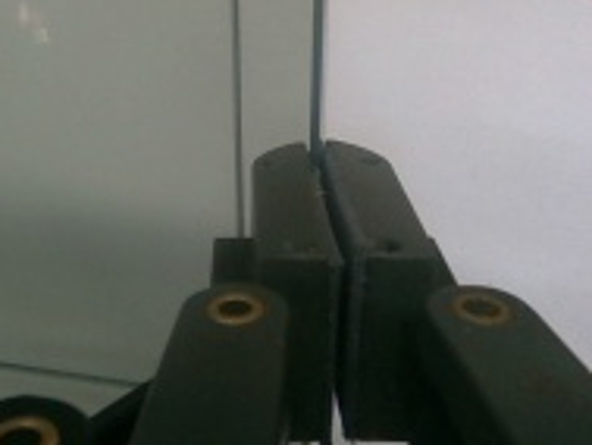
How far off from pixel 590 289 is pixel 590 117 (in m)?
0.051

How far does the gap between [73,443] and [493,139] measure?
0.164 m

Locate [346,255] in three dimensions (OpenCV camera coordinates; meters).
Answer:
(0.006, 0.004, 0.084)

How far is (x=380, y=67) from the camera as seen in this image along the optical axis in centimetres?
21.0

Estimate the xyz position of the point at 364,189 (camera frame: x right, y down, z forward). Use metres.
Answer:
(0.010, -0.005, 0.097)

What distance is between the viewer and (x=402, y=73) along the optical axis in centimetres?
20.9

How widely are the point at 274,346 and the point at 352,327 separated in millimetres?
16

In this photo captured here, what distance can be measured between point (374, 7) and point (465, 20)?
0.095ft

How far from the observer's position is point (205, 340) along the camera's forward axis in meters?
0.069

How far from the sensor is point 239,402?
0.061 m

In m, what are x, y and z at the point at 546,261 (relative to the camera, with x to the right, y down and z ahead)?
(0.065, 0.010, 0.182)

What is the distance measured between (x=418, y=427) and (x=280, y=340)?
0.069 feet

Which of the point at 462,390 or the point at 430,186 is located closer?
the point at 462,390

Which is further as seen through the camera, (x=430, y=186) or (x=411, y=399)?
(x=430, y=186)

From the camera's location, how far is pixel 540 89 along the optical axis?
0.202 meters

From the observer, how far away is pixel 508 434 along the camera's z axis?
0.058m

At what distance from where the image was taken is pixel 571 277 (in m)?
0.180

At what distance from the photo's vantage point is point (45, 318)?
0.179 m

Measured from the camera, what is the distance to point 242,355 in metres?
0.067

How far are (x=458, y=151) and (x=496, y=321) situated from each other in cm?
13.1

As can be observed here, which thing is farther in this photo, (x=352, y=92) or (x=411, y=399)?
(x=352, y=92)
